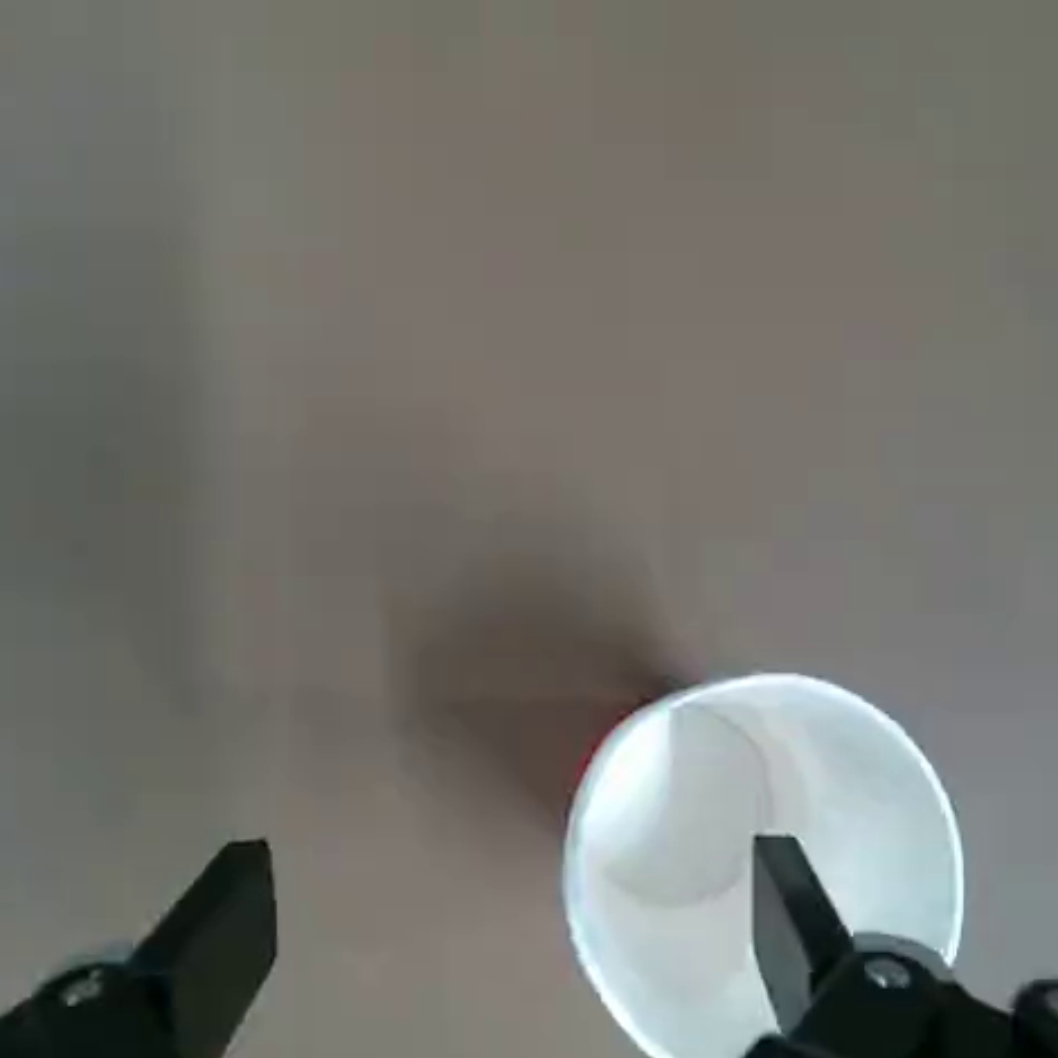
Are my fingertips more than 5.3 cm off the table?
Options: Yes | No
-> Yes
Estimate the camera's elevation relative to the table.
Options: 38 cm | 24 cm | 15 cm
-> 24 cm
